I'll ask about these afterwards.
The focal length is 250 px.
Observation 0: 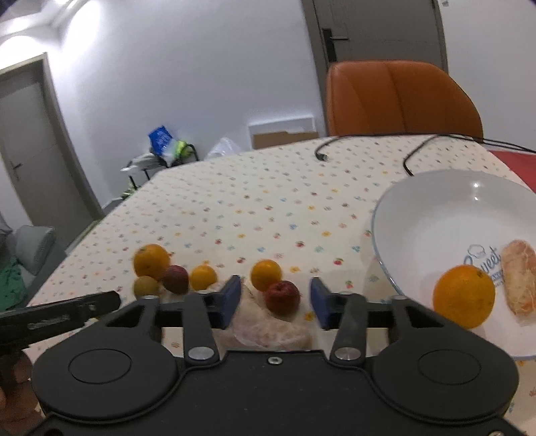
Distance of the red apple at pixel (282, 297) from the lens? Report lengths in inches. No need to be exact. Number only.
7
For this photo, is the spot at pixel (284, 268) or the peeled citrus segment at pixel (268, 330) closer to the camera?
peeled citrus segment at pixel (268, 330)
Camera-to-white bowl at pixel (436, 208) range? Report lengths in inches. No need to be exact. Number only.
8
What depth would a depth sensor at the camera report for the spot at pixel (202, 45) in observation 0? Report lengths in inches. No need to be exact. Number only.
54
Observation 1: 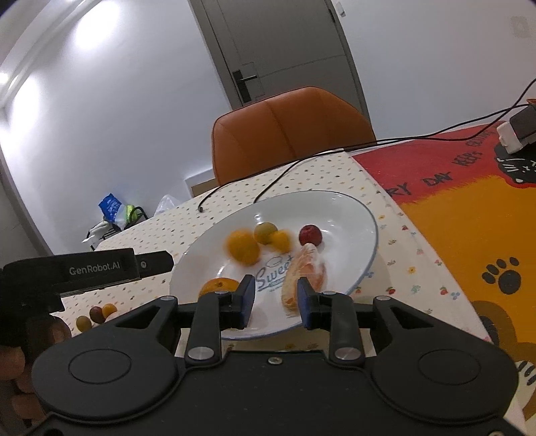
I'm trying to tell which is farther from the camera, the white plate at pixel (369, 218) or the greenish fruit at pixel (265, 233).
greenish fruit
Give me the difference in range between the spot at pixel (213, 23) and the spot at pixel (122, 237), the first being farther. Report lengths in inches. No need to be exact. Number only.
27
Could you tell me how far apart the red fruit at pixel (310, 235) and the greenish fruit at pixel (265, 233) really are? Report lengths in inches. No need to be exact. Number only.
2
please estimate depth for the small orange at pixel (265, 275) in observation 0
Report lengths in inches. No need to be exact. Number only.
7
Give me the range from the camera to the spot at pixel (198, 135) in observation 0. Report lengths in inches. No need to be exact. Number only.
70
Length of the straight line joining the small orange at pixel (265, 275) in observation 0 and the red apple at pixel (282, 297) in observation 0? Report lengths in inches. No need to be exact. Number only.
1
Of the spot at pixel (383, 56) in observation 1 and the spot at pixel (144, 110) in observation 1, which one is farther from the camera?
spot at pixel (144, 110) in observation 1
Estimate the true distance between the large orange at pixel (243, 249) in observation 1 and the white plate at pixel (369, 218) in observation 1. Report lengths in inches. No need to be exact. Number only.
5
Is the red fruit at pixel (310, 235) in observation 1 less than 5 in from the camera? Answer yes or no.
No.
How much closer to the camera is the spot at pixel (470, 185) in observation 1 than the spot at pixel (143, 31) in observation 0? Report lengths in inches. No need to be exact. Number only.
41
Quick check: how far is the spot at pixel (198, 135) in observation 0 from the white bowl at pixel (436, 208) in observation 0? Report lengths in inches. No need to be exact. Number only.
73
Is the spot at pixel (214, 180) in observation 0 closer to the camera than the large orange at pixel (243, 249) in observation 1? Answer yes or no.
No.
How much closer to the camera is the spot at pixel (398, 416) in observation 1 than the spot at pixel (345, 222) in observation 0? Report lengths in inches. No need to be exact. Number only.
8
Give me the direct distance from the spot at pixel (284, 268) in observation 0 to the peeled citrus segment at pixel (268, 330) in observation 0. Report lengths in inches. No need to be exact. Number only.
3
